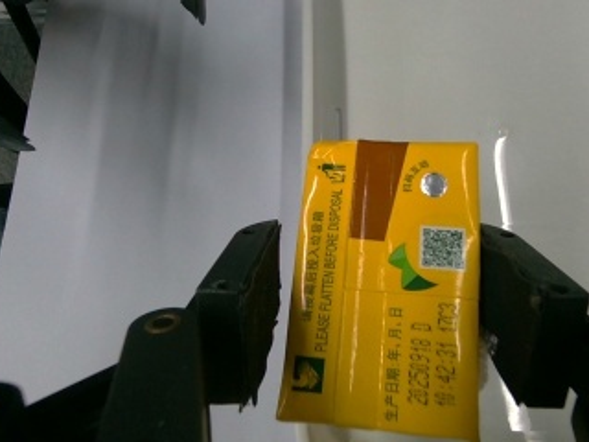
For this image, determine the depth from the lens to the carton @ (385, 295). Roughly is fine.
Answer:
Looks like 8 centimeters.
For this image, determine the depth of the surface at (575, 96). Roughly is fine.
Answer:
Looks like 20 centimeters.
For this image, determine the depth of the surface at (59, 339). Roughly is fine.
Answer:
Looks like 21 centimeters.
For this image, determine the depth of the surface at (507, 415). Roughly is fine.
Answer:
Looks like 17 centimeters.
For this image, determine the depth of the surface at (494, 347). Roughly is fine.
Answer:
Looks like 8 centimeters.
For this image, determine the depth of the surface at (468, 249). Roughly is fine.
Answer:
Looks like 7 centimeters.
